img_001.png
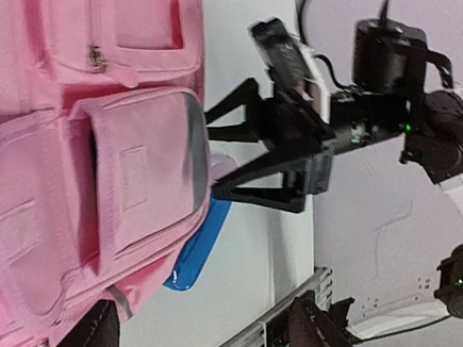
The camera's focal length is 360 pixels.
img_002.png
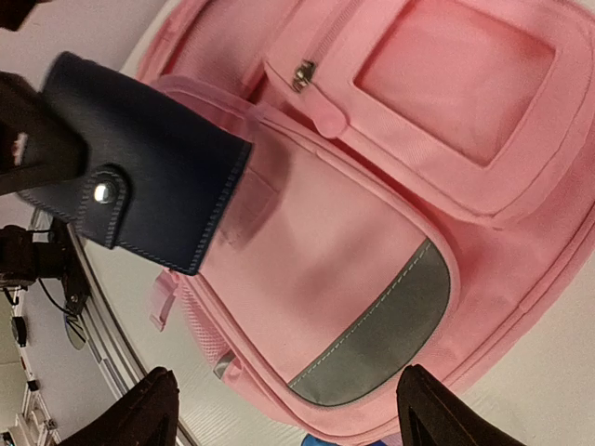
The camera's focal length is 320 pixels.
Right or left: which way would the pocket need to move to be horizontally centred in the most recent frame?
Left
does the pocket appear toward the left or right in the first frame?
Left
